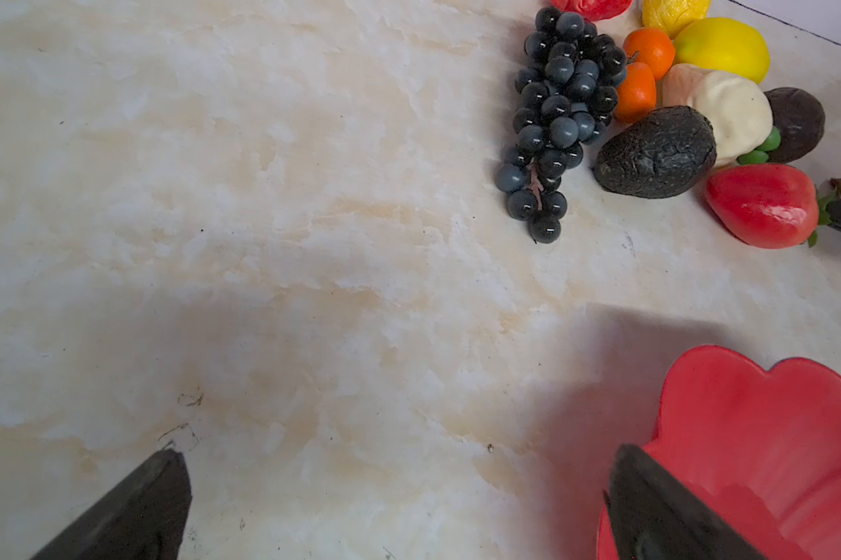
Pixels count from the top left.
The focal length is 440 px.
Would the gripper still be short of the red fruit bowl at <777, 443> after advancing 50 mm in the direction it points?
Yes

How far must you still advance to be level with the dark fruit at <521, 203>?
18.9 cm

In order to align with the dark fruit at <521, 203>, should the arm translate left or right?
Right

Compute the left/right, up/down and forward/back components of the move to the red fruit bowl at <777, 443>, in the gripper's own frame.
21.5 cm right, then 12.7 cm down, then 10.7 cm forward

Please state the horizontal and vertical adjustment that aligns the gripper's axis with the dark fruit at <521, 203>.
8.0 cm right, then 2.5 cm down

